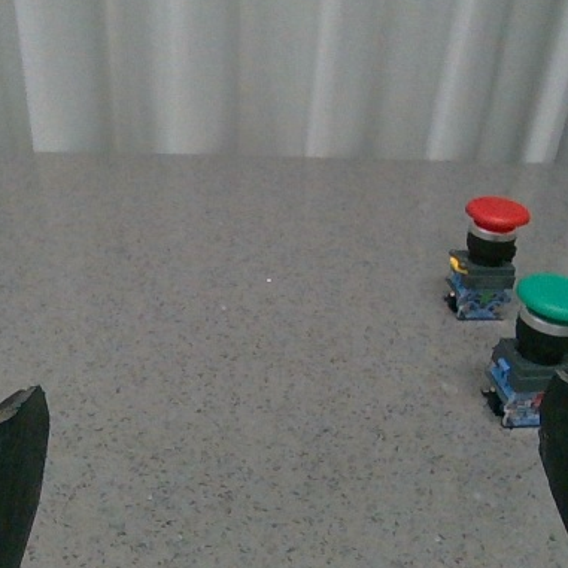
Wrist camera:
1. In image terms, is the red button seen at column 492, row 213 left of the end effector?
no
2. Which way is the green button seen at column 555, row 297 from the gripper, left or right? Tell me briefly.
Right, judging by the image.
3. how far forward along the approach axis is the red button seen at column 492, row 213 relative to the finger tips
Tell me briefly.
10.2 inches more.
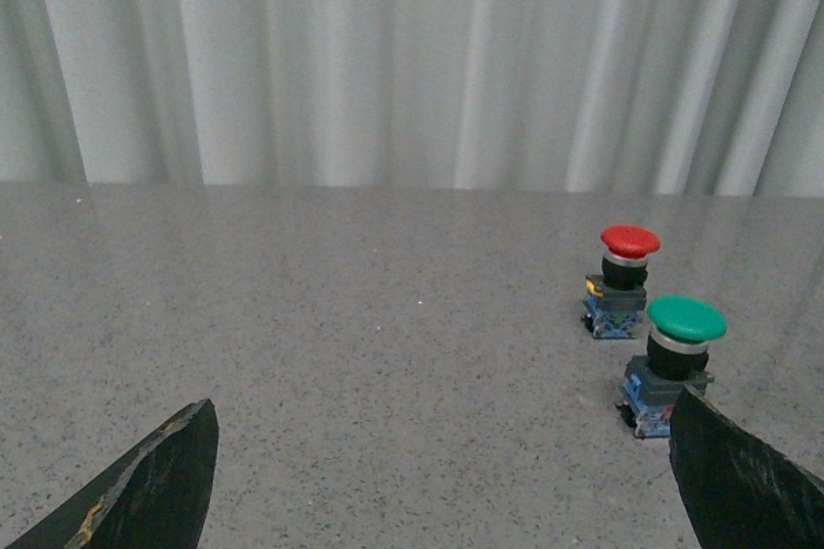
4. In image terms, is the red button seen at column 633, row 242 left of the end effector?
no
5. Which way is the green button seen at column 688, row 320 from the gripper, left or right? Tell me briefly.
Right, judging by the image.
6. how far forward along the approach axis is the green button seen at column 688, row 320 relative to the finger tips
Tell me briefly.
6.2 inches more.
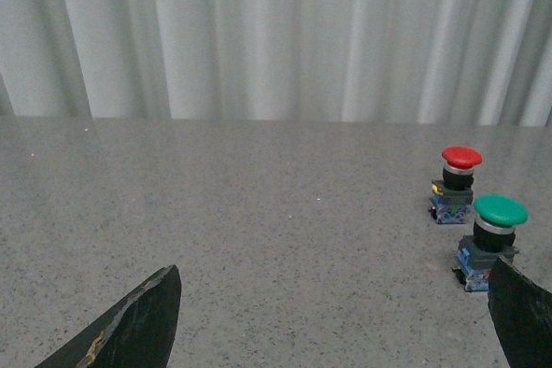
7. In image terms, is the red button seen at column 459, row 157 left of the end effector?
no
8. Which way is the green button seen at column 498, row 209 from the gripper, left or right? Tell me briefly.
Right, judging by the image.
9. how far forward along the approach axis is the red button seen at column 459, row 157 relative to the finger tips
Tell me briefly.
10.1 inches more.
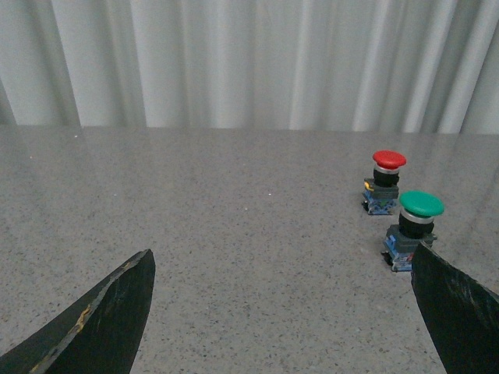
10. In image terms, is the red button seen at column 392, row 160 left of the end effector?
no
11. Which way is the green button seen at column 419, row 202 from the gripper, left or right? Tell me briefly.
Right, judging by the image.
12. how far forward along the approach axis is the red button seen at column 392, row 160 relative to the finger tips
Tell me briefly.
10.1 inches more.
